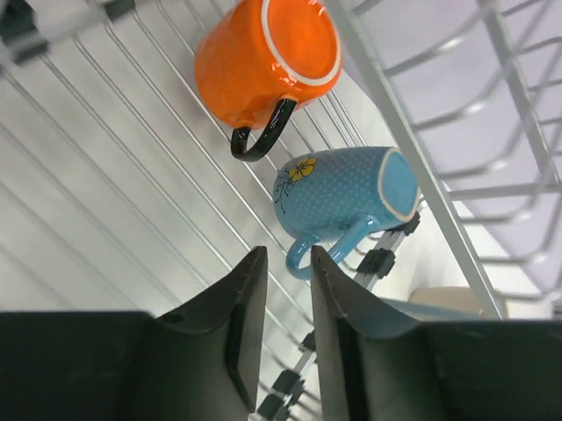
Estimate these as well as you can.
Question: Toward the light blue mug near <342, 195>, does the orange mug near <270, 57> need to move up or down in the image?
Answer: down

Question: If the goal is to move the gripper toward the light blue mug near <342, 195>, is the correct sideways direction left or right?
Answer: right

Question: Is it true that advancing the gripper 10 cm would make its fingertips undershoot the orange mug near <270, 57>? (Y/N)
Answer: Y

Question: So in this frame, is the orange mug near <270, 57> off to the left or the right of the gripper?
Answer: left

